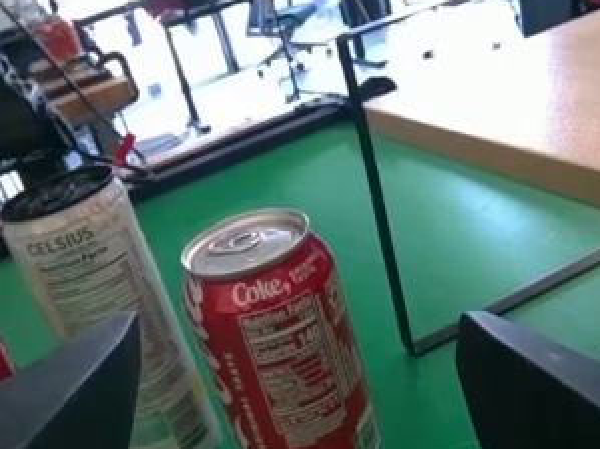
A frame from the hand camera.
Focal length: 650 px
How much distance separates the camera from the surface at [392, 367] in metres? Just the number. Answer: 0.369
I'd like the distance from the camera to the surface at [69, 431]. Measure in metres. Just the number. Answer: 0.072
depth from camera for the surface at [514, 447]
Measure in metres. Just the number. Answer: 0.091
Looking from the camera, how much further away is the surface at [370, 335] than the surface at [318, 429] in metres? Just the number. Answer: 0.130
What depth does the camera see the surface at [231, 243] at in metres? Just the number. Answer: 0.273
Between the surface at [318, 429] and the surface at [594, 317], how far is it in metres? Just the number. Answer: 0.178
Distance of the surface at [594, 317] from the lens in metres? Just the number. Answer: 0.361
